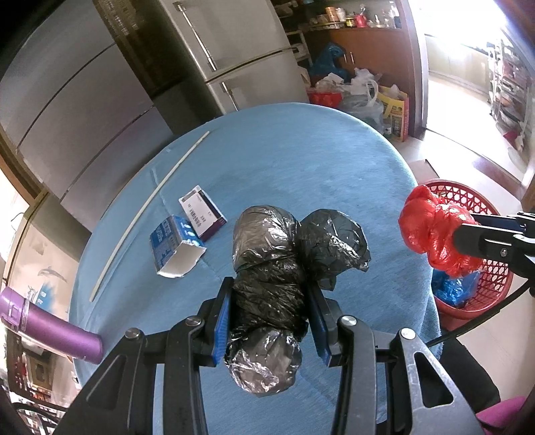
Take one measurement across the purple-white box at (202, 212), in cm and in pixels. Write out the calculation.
Real size ≈ 4.8 cm
Edges: (190, 222), (214, 203)
Apparent size = √((214 − 190)² + (222 − 203)²) = 31 px
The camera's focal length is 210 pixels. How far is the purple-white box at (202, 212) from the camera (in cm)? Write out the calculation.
Distance = focal length × real size / apparent size = 210 × 4.8 / 31 = 32.5 cm
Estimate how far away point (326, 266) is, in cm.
11.0
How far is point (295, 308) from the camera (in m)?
0.094
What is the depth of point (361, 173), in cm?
26.1
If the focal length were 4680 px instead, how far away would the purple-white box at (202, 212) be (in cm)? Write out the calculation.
Distance = focal length × real size / apparent size = 4680 × 4.8 / 31 = 724.6 cm
